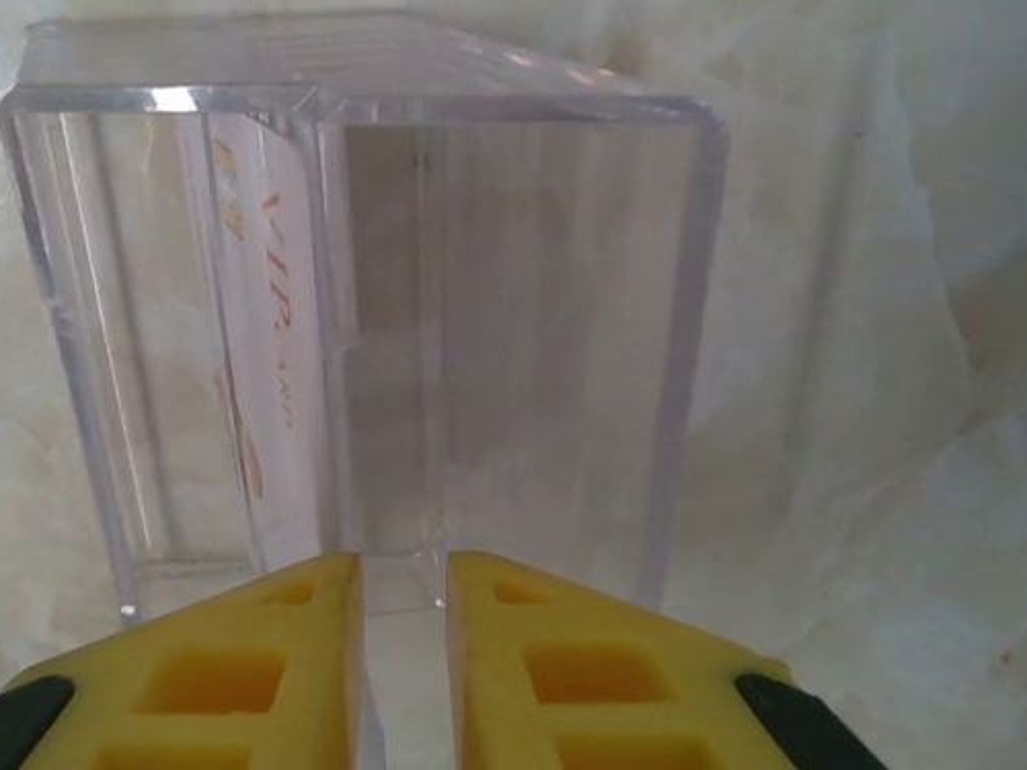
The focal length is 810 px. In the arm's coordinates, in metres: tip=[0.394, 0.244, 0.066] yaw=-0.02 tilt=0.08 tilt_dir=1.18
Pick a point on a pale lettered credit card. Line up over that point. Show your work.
Pale lettered credit card: pixel (268, 341)
Going straight down, the gripper lands at: (394, 368)
Gap right in the picture ≈ -0.022 m
Gap up in the picture ≈ 0.007 m
Picture right, in the arm's axes = (cos(yaw), sin(yaw)) = (cos(-0.02), sin(-0.02)) = (1.000, -0.020)
Picture up, in the arm's axes = (-sin(yaw), cos(yaw)) = (0.020, 1.000)
Move = gap right × picture right + gap up × picture up = -0.022 × (1.000, -0.020) + 0.007 × (0.020, 1.000) = (-0.022, 0.007) m
Target = tip + move = (0.394, 0.244) + (-0.022, 0.007) = (0.372, 0.251) m
Distance to move = √((-0.022)² + 0.007²) = 0.023 m
Lined up already (within 0.02 m)? 0.023 ≥ 0.02, so no
